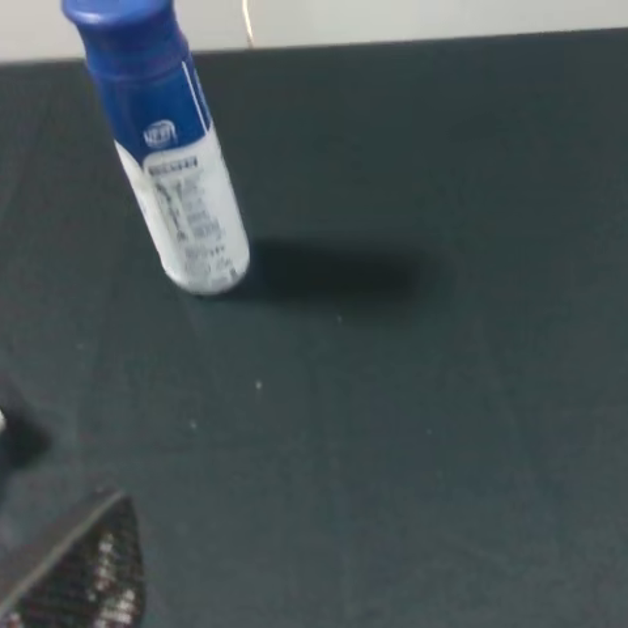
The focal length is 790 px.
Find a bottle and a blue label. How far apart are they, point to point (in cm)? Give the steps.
Bottle: pixel (140, 64), depth ≈ 34.9 cm
Blue label: pixel (160, 114), depth ≈ 36.9 cm
Gap in the image plane ≈ 1.7 cm
Depth gap = 36.9 - 34.9 = 2.0 cm
Total distance = √(gap in the image plane² + depth gap²) = √(1.7² + 2.0²) = 2.6 cm
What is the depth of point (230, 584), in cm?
36.6
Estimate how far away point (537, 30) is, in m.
0.626
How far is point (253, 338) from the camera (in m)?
0.451
